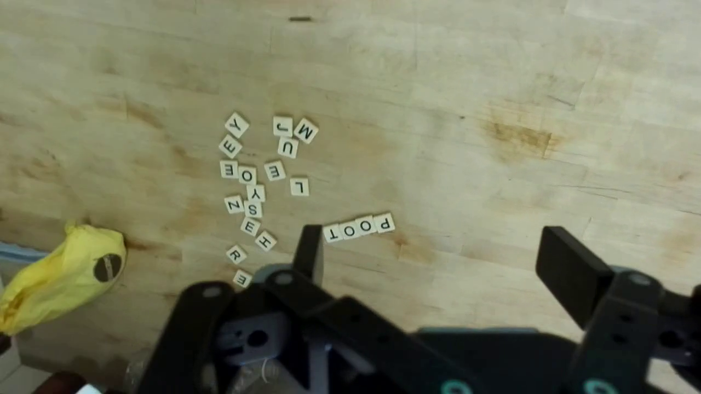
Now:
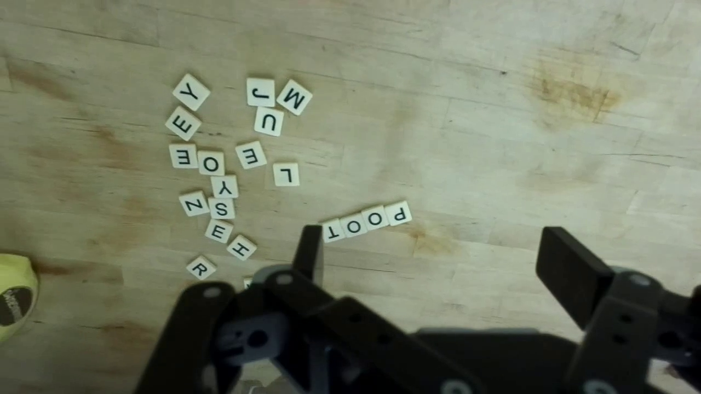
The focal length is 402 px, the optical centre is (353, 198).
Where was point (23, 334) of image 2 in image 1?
[112, 293]
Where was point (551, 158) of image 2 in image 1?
[508, 186]
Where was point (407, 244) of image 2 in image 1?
[393, 249]
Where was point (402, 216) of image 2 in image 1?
[387, 226]
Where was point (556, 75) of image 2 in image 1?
[505, 120]
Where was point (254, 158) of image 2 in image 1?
[276, 173]
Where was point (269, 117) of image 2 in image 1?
[288, 144]
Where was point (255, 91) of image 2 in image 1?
[279, 125]
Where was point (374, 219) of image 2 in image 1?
[365, 226]
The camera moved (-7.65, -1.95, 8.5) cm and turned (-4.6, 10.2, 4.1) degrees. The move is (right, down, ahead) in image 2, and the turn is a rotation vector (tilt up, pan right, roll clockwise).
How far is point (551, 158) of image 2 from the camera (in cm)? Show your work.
Match in image 1: (508, 186)
Lens distortion: small
With the camera's turn undone = (508, 186) rotated by (4.6, -10.2, -4.1) degrees = (429, 147)
Parallax in x = 429 - 551 = -122 px
Pixels from centre = 429 - 353 = 76 px
Depth = (focal length * move right - pixels from centre * move ahead) / parallax = (402 * (-7.65) - 76 * 8.5) / (-122) = (-3075.3 - 646) / (-122) = -3721.3 / (-122) = 30.5 cm
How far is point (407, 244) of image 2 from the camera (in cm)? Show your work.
Match in image 1: (393, 249)
Lens distortion: small
With the camera's turn undone = (393, 249) rotated by (4.6, -10.2, -4.1) degrees = (324, 216)
Parallax in x = 324 - 407 = -83 px
Pixels from centre = 324 - 353 = -29 px
Depth = (focal length * move right - pixels from centre * move ahead) / parallax = (402 * (-7.65) - (-29) * 8.5) / (-83) = (-3075.3 - (-246.5)) / (-83) = -2828.8 / (-83) = 34.1 cm
